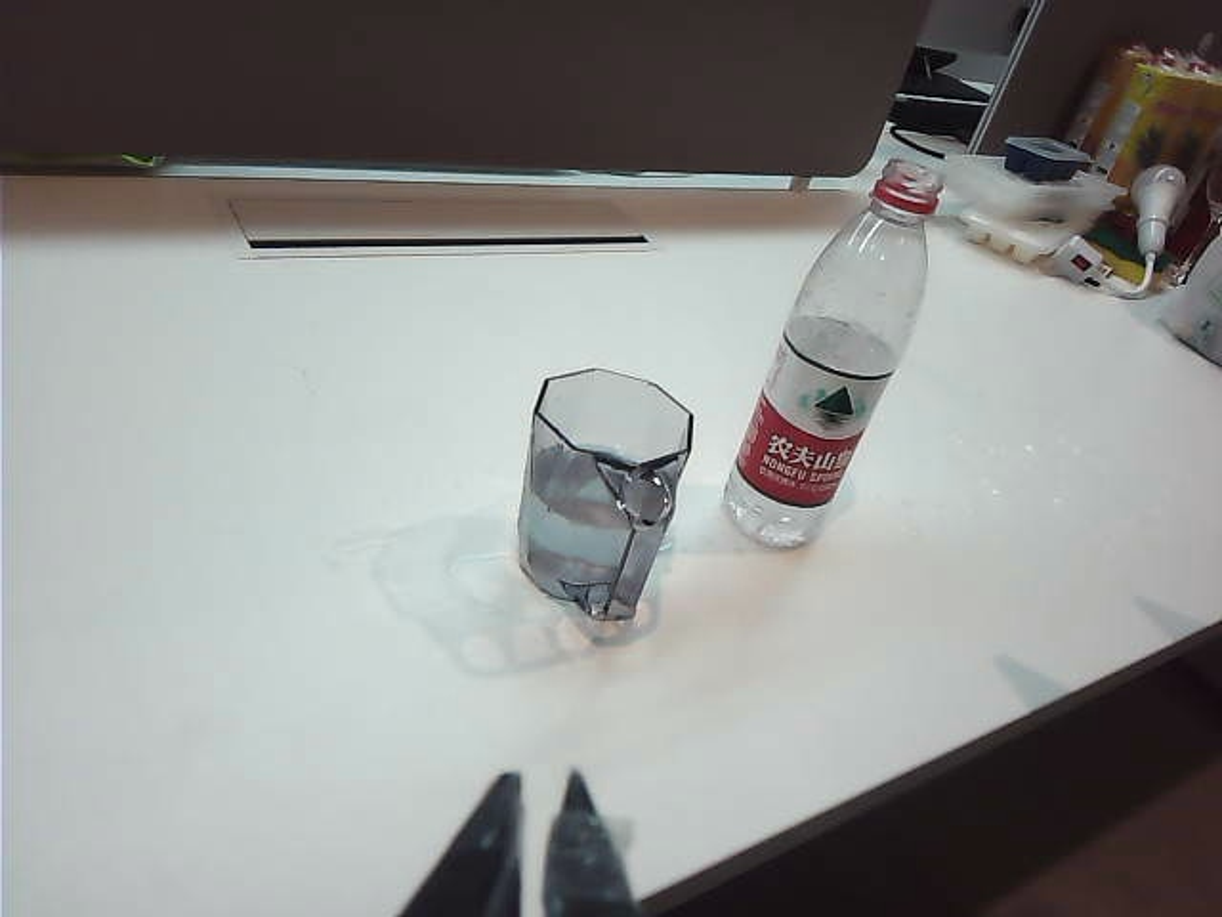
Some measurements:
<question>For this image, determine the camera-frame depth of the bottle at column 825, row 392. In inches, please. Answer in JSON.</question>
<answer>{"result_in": 18.2}</answer>
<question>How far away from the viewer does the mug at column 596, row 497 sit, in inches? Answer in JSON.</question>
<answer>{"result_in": 15.9}</answer>
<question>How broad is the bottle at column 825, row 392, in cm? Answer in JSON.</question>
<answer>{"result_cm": 6.1}</answer>
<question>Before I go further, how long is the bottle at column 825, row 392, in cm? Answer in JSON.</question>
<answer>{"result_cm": 22.2}</answer>
